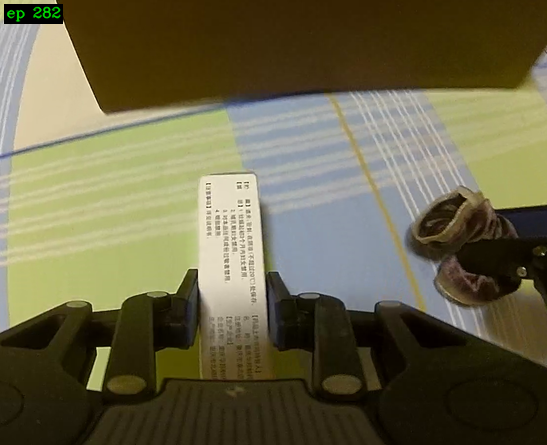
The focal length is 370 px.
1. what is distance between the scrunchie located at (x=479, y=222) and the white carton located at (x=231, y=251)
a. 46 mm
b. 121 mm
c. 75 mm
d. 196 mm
b.
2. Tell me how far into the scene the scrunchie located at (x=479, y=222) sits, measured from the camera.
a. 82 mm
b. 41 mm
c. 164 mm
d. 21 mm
c.
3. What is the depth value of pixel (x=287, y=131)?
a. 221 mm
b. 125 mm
a.
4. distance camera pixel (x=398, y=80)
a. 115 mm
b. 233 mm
b.
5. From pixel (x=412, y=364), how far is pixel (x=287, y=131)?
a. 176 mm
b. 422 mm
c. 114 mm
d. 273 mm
a.
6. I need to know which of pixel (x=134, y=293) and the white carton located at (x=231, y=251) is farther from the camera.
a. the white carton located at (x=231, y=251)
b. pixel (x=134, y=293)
b.
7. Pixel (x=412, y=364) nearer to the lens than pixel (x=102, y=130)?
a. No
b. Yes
b.
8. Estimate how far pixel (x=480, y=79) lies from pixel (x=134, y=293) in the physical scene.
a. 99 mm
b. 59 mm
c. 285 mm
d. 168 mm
c.
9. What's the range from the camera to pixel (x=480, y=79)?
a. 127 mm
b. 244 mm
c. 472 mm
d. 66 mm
b.
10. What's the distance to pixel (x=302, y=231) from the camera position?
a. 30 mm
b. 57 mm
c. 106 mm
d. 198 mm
d.
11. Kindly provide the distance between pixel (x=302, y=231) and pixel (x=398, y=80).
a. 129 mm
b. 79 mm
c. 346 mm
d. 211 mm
a.
